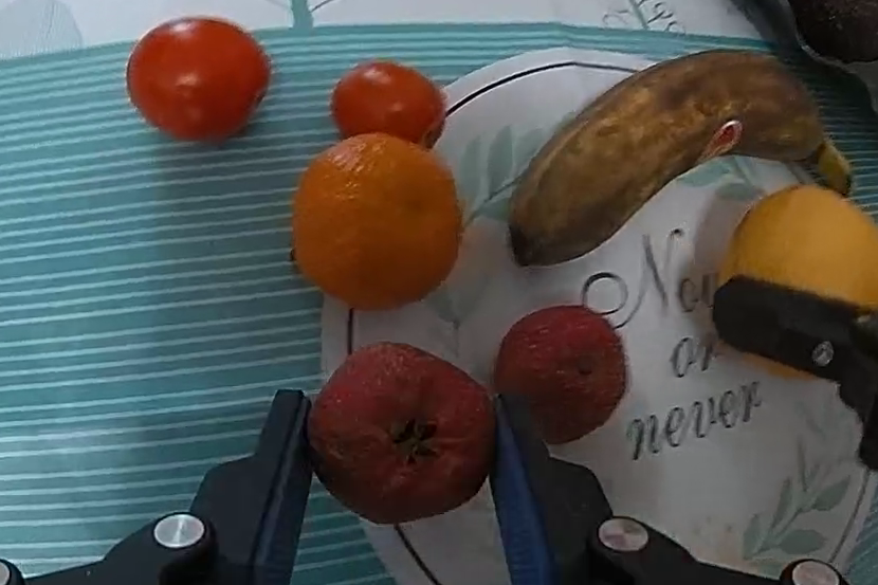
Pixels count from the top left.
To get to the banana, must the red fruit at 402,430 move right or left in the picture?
Right.

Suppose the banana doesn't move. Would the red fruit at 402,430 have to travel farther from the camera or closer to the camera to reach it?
Farther.

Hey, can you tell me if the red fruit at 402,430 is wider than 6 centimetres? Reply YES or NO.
NO.

